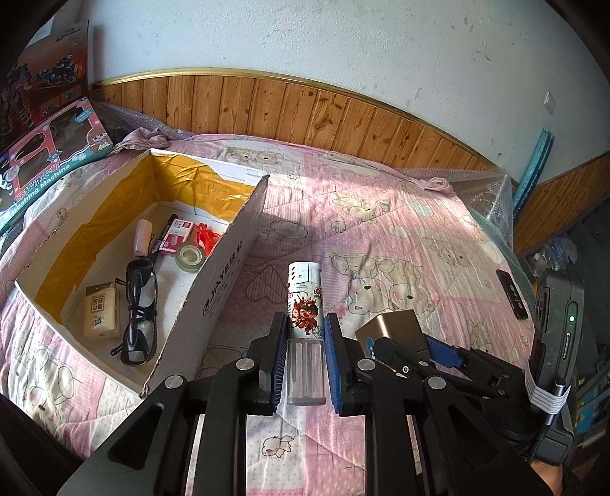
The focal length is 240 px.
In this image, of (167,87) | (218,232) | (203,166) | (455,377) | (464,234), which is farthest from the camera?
(464,234)

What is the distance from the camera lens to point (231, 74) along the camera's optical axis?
1.599ft

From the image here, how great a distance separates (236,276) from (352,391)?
267 millimetres

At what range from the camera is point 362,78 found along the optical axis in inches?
20.68

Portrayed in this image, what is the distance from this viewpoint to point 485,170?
72.6 centimetres

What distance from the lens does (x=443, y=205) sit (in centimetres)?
71.9

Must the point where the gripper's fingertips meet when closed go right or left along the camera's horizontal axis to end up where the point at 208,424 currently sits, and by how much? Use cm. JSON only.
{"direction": "left", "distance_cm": 2.6}

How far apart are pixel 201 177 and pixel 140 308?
0.721 feet

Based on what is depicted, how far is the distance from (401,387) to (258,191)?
27.5 centimetres

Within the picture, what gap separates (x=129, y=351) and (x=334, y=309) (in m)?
0.28

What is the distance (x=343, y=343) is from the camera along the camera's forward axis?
0.10 meters

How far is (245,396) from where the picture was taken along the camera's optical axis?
0.07m

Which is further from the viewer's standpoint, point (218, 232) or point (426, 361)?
point (218, 232)

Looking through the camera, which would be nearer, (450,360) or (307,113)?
(450,360)

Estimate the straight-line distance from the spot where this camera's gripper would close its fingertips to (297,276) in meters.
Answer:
0.03

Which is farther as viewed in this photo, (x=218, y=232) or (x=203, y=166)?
(x=218, y=232)

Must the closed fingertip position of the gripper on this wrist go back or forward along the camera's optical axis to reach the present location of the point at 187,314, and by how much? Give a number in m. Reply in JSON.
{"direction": "forward", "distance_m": 0.037}

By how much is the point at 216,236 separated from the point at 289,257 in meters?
0.13

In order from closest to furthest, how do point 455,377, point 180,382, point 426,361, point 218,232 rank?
point 180,382 < point 455,377 < point 426,361 < point 218,232

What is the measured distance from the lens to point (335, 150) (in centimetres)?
70.8

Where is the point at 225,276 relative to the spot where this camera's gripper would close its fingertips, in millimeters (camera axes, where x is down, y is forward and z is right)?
(-14, 126, -90)

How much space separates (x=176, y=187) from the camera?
354mm

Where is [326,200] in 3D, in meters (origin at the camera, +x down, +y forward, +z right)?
(-0.132, 0.525, 0.049)

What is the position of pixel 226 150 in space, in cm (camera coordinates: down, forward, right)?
(-30.4, 58.7, -22.1)

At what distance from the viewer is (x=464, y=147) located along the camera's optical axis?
67.2cm

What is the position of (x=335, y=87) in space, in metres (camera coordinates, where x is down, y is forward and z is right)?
(-0.497, 0.549, 0.088)
